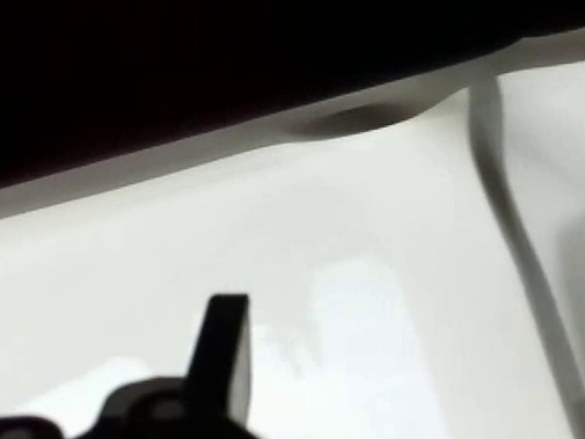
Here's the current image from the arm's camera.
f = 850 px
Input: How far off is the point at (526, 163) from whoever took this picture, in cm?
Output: Approx. 142.5 cm.
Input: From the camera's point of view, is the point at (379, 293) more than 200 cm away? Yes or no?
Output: No.
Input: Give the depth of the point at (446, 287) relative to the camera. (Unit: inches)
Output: Approx. 54.3 in.
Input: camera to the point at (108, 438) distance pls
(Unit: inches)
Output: Approx. 4.6 in.
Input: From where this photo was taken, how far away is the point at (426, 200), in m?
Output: Approx. 1.369 m.
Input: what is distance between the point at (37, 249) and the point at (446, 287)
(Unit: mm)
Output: Approx. 642 mm.
